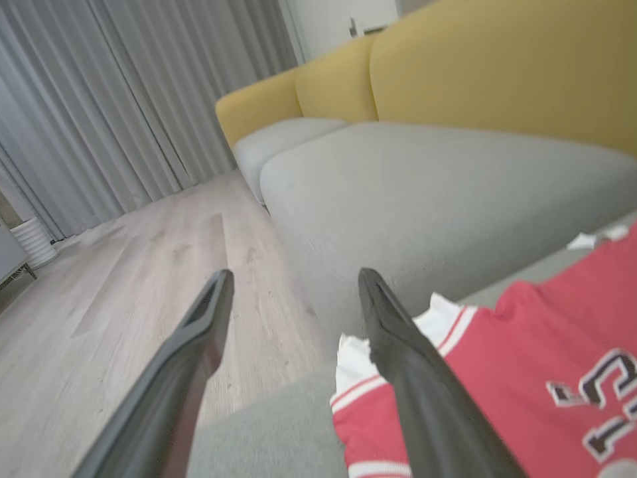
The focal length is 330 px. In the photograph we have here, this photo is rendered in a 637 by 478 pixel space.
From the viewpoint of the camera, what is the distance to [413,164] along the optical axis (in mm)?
728

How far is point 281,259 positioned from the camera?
133.2cm

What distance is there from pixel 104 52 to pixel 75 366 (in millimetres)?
2919

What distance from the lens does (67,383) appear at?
1.006 m

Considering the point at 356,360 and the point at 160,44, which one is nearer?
the point at 356,360

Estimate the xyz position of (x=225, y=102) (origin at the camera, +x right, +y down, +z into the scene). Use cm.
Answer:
(-72.5, -107.0, 253.0)

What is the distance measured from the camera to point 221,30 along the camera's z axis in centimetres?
300.7

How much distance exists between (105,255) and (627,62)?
260.8cm

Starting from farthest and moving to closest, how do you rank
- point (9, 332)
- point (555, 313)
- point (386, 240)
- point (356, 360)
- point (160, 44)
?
point (160, 44) → point (9, 332) → point (386, 240) → point (356, 360) → point (555, 313)

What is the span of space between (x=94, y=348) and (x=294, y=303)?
0.813 m

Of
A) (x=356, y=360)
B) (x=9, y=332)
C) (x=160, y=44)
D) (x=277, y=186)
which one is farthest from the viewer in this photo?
(x=160, y=44)

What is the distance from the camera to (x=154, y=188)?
128.29 inches

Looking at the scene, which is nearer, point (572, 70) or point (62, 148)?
point (572, 70)

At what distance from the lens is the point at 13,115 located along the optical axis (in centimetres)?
268.8

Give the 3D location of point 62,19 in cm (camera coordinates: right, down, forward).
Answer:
(-219.4, -189.5, 259.4)

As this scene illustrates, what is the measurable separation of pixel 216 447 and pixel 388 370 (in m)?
0.260

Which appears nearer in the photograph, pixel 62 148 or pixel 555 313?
pixel 555 313

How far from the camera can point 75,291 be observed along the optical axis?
5.659 ft

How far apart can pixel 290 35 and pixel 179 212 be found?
202.7 centimetres

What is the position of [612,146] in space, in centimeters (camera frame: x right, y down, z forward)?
(56.0, -17.6, 64.2)

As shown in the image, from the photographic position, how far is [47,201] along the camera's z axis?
9.796ft

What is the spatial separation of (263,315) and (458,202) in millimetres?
715

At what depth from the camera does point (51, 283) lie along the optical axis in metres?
1.996
